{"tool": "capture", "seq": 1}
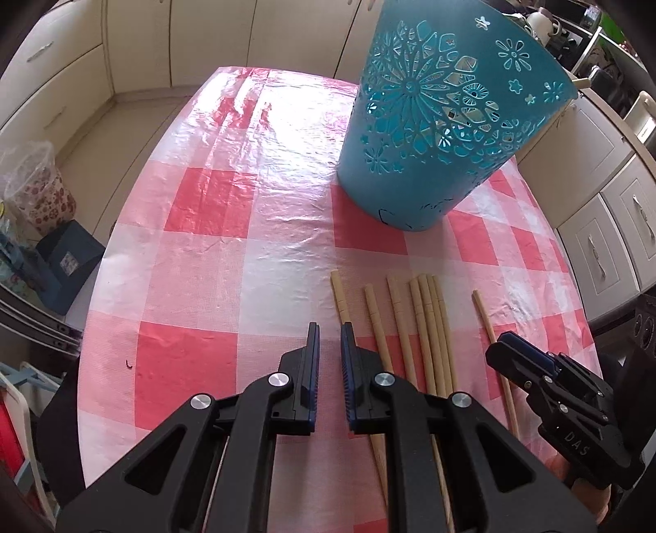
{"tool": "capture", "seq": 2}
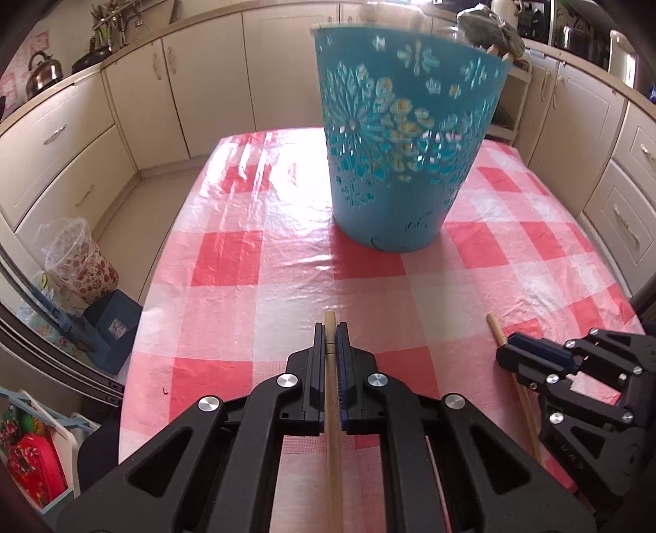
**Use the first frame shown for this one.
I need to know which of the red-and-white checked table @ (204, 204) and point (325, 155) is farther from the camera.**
point (325, 155)

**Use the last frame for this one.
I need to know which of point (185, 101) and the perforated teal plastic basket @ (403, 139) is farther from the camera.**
point (185, 101)

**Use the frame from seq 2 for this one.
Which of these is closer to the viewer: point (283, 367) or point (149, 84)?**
point (283, 367)

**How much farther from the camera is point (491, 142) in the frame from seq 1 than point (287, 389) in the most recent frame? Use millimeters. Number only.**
22

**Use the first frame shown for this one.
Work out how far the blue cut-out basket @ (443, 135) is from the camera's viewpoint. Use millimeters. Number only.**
103

